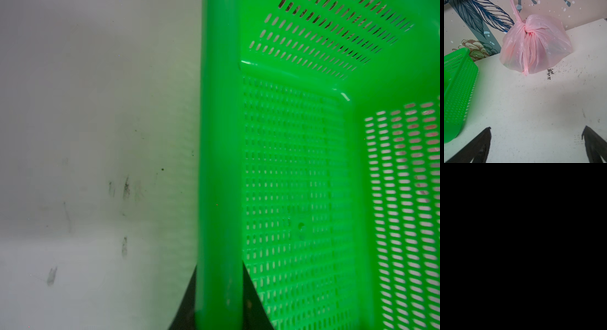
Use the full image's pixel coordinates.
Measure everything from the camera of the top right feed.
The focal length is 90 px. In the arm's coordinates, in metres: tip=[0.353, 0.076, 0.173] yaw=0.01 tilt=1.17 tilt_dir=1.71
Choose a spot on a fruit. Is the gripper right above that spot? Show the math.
Fruit: pixel (508, 51)
Where the gripper would land: (558, 146)
Gap right in the image ≈ -0.131 m
Gap up in the image ≈ 0.272 m
Image right, in the arm's axes = (cos(yaw), sin(yaw)) = (cos(0.01), sin(0.01)) = (1.000, 0.010)
Image up, in the arm's axes = (-sin(yaw), cos(yaw)) = (-0.010, 1.000)
Move = gap right × image right + gap up × image up = -0.131 × (1.000, 0.010) + 0.272 × (-0.010, 1.000) = (-0.134, 0.271) m
New position = tip + move = (0.353, 0.076) + (-0.134, 0.271) = (0.219, 0.347) m
Distance to move = √((-0.134)² + 0.271²) = 0.302 m
Lined up (within 0.02 m)? 0.302 ≥ 0.02, so no
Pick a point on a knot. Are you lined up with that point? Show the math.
Knot: pixel (527, 30)
Where the gripper would land: (558, 146)
Gap right in the image ≈ -0.038 m
Gap up in the image ≈ 0.283 m
Image right, in the arm's axes = (cos(yaw), sin(yaw)) = (cos(0.01), sin(0.01)) = (1.000, 0.010)
Image up, in the arm's axes = (-sin(yaw), cos(yaw)) = (-0.010, 1.000)
Move = gap right × image right + gap up × image up = -0.038 × (1.000, 0.010) + 0.283 × (-0.010, 1.000) = (-0.041, 0.283) m
New position = tip + move = (0.353, 0.076) + (-0.041, 0.283) = (0.312, 0.359) m
Distance to move = √((-0.041)² + 0.283²) = 0.286 m
Lined up (within 0.02 m)? 0.286 ≥ 0.02, so no
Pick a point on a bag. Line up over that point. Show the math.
Bag: pixel (535, 47)
Where the gripper would land: (558, 146)
Gap right in the image ≈ -0.022 m
Gap up in the image ≈ 0.225 m
Image right, in the arm's axes = (cos(yaw), sin(yaw)) = (cos(0.01), sin(0.01)) = (1.000, 0.010)
Image up, in the arm's axes = (-sin(yaw), cos(yaw)) = (-0.010, 1.000)
Move = gap right × image right + gap up × image up = -0.022 × (1.000, 0.010) + 0.225 × (-0.010, 1.000) = (-0.024, 0.225) m
New position = tip + move = (0.353, 0.076) + (-0.024, 0.225) = (0.329, 0.301) m
Distance to move = √((-0.024)² + 0.225²) = 0.226 m
Lined up to begin with (within 0.02 m)? 0.226 ≥ 0.02, so no
